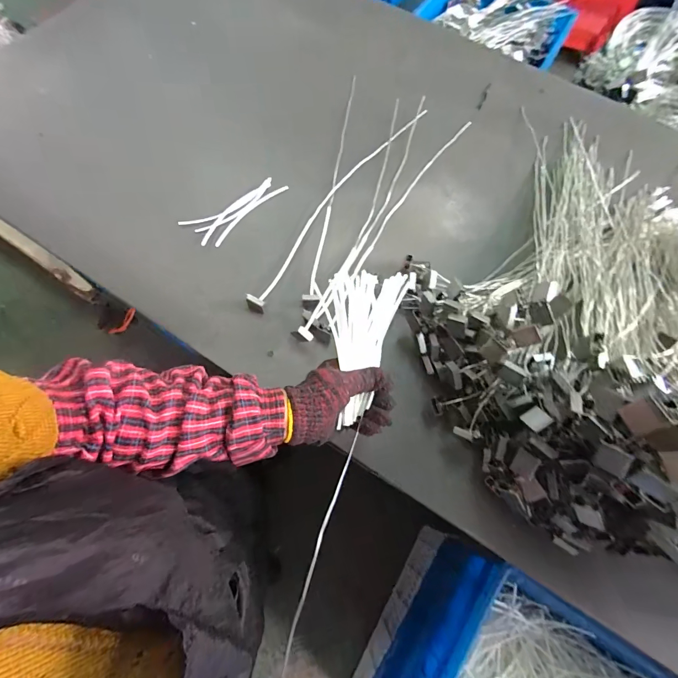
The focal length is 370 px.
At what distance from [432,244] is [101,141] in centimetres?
82.0

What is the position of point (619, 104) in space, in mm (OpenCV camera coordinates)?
(708, -594, 925)

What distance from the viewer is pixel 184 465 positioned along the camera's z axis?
1.181 feet

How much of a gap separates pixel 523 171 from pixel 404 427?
24.28 inches

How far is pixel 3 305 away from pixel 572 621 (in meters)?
2.214

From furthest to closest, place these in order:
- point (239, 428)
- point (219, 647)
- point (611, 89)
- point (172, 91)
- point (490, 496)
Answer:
point (611, 89) > point (172, 91) > point (490, 496) > point (239, 428) > point (219, 647)

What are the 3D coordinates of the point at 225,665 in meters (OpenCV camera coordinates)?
(-0.067, 0.193, 0.217)

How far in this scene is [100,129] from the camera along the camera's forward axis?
0.862 metres

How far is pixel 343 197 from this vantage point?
715 millimetres

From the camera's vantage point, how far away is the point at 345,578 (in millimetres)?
1030

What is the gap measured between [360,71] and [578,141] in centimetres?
53.2

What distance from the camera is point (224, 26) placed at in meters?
0.920

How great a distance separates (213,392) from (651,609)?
63.0 cm

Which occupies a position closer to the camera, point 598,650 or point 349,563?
point 598,650

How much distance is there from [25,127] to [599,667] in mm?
1607

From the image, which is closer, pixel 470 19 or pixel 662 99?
pixel 662 99

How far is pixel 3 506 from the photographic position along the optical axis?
0.195 metres

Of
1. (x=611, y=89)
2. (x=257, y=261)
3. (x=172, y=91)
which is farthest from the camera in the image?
(x=611, y=89)

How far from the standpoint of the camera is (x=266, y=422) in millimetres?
385

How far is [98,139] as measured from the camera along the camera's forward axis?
2.860 feet

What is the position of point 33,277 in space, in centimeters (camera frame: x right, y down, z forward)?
(-136.5, -27.2, 163.5)

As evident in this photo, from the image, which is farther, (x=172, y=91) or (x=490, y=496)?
(x=172, y=91)

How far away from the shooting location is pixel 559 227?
0.714 metres
